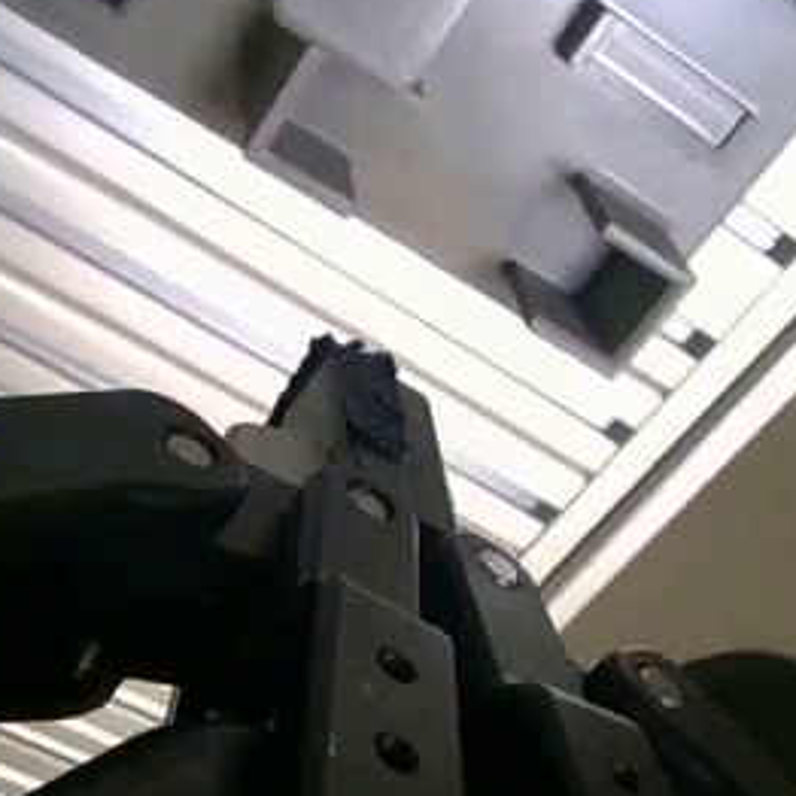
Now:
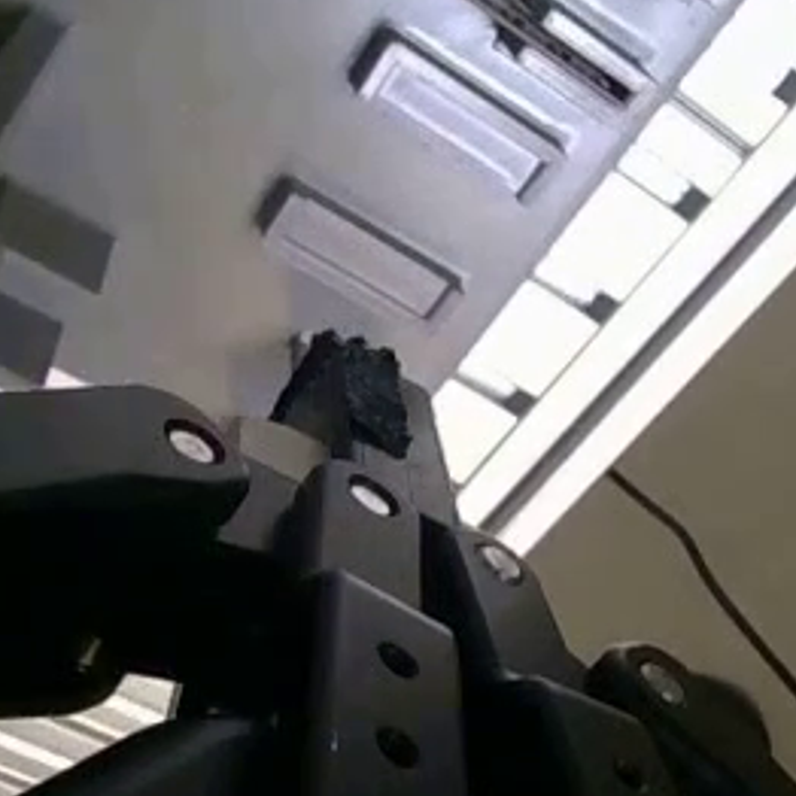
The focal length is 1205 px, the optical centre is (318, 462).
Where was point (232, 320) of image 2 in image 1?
[520, 154]
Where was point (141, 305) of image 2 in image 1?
[431, 136]
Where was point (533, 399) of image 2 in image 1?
out of view
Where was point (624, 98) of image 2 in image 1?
out of view
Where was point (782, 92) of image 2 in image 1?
out of view
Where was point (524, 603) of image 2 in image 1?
on the gripper
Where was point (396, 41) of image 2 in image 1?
out of view
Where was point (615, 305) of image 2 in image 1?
out of view
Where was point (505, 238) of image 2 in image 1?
out of view
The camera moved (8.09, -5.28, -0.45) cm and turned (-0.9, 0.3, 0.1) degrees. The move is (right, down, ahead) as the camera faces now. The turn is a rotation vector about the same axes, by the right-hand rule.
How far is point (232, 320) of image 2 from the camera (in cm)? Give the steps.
Match in image 1: (520, 154)
Lens distortion: small
Corrected for the turn = (520, 154) rotated by (0.9, -0.3, -0.1) degrees = (514, 134)
Parallax in x = 514 - 232 = 282 px
Pixels from centre = 514 - 318 = 196 px
Depth = (focal length × move right - pixels from centre × move ahead) / parallax = (1205 × 8.09 - 196 × (-0.45)) / 282 = (9748.45 - (-88.2)) / 282 = 9836.65 / 282 = 34.9 cm
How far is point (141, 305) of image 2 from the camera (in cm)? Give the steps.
Match in image 1: (431, 136)
Lens distortion: small
Corrected for the turn = (431, 136) rotated by (0.9, -0.3, -0.1) degrees = (425, 116)
Parallax in x = 425 - 141 = 284 px
Pixels from centre = 425 - 318 = 107 px
Depth = (focal length × move right - pixels from centre × move ahead) / parallax = (1205 × 8.09 - 107 × (-0.45)) / 284 = (9748.45 - (-48.15)) / 284 = 9796.6 / 284 = 34.5 cm
